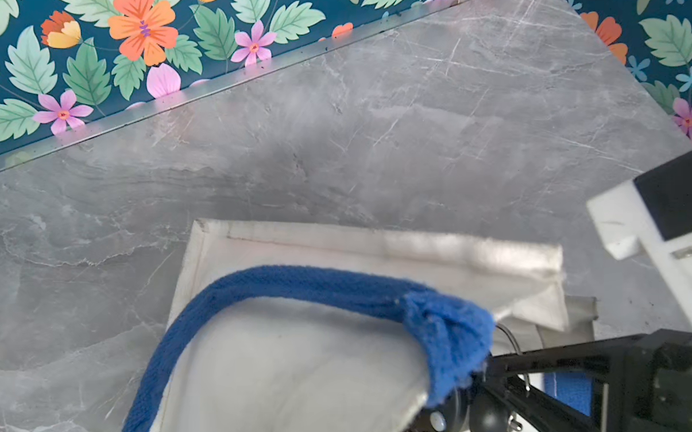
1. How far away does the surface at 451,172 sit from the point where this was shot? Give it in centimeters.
47.5 centimeters
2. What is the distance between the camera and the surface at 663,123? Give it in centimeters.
55.1 centimeters
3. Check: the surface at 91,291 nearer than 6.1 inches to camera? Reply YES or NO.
NO
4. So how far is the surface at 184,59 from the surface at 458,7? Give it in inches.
15.1 inches
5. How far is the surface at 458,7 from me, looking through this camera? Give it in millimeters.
601 millimeters
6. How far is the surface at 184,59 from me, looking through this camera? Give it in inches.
18.3 inches
